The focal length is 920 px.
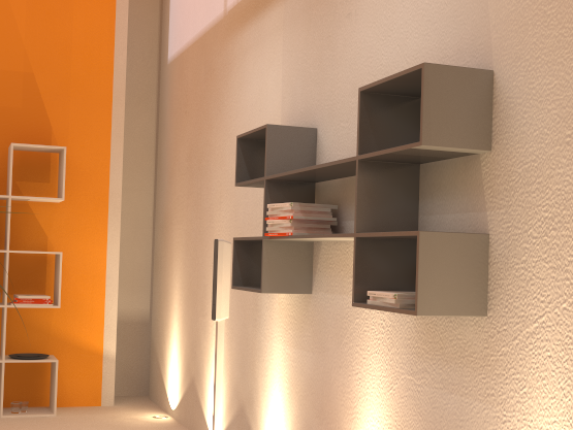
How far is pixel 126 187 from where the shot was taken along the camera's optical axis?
788 cm

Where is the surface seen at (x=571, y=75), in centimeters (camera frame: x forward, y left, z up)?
(257, -80, 39)

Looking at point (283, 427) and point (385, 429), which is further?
point (283, 427)

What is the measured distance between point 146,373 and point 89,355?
0.79 metres

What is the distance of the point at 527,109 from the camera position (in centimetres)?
276

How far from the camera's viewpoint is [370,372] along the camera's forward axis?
3690 millimetres

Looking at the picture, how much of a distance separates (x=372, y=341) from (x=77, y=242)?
4.08m

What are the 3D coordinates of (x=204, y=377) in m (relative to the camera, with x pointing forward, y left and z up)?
(6.05, 0.54, -1.08)

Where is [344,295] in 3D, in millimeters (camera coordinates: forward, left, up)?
(3969, -251, -350)

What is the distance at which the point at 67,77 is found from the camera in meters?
7.25

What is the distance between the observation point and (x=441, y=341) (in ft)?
10.4

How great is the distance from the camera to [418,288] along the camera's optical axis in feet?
9.27

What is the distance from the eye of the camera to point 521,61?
110 inches

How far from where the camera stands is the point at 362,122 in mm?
3304

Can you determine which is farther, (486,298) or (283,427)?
(283,427)

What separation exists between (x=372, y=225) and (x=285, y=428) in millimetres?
1671

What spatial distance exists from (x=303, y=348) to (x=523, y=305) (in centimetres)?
183

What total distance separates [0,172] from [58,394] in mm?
1779

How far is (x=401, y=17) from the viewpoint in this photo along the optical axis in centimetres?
359

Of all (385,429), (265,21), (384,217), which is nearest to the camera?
(384,217)

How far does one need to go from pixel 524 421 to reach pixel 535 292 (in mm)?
384

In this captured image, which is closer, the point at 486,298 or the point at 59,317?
the point at 486,298

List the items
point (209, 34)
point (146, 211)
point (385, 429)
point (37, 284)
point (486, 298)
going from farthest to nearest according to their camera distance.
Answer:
point (146, 211)
point (37, 284)
point (209, 34)
point (385, 429)
point (486, 298)
